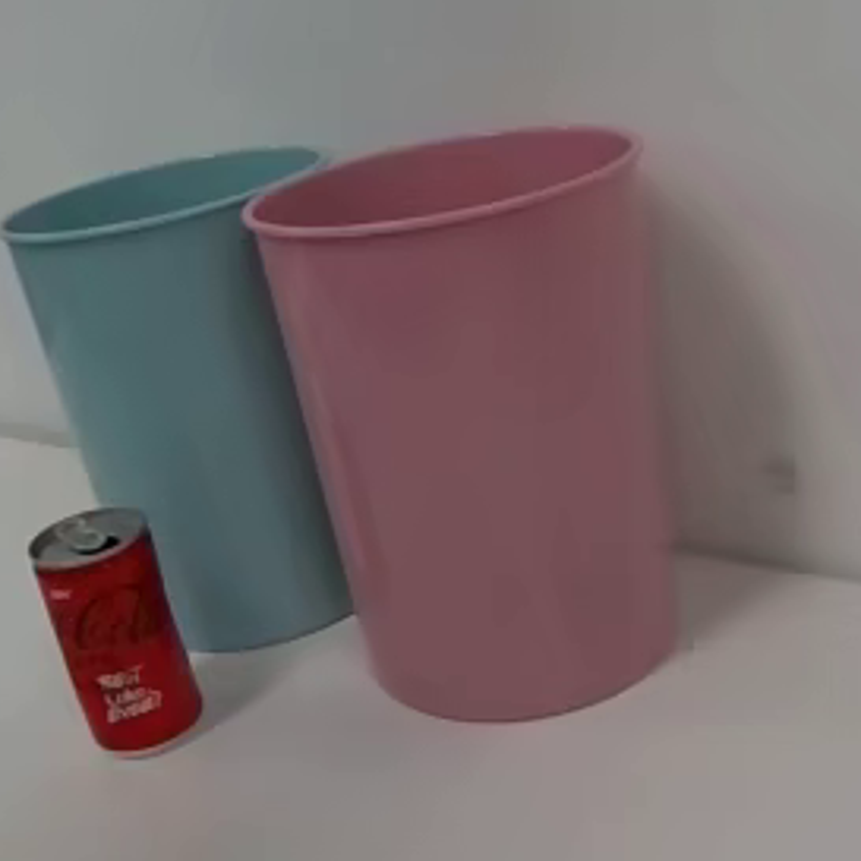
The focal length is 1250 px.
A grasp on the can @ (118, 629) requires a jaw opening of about 50 millimeters.
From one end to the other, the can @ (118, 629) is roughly 109 millimeters.
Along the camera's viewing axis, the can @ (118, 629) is 532 millimeters out.
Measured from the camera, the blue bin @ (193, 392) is 571 millimeters away.
